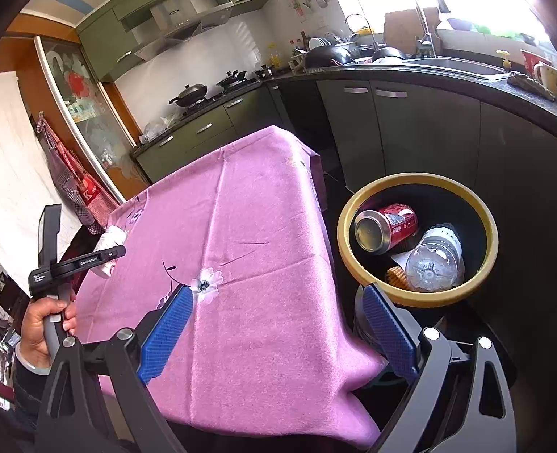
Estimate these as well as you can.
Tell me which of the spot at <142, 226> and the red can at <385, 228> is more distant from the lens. the spot at <142, 226>
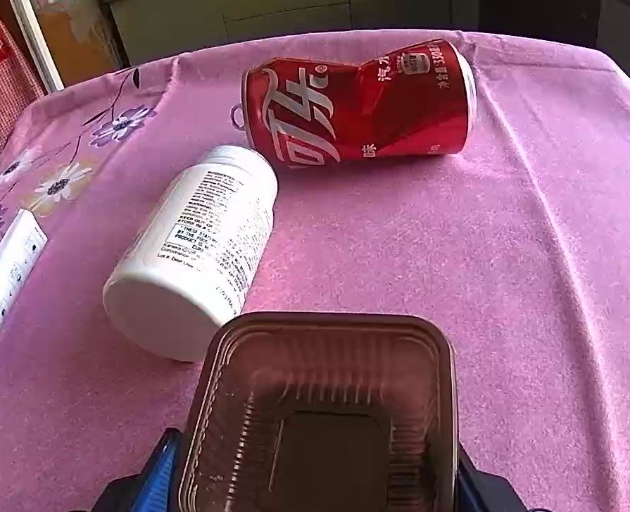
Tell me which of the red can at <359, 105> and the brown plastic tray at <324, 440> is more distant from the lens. the red can
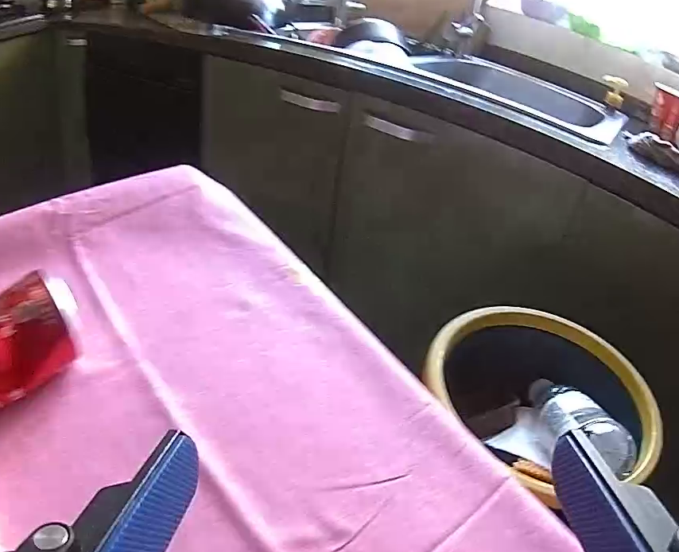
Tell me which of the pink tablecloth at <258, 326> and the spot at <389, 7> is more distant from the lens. the spot at <389, 7>
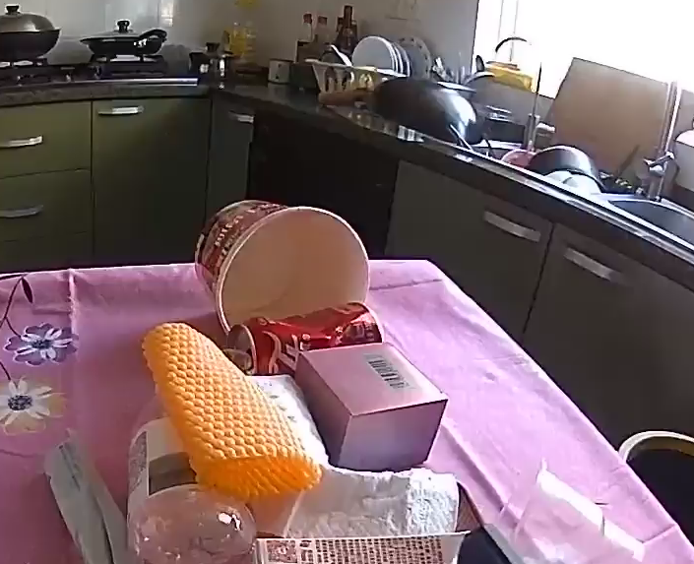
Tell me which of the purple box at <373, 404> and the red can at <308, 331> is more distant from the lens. the red can
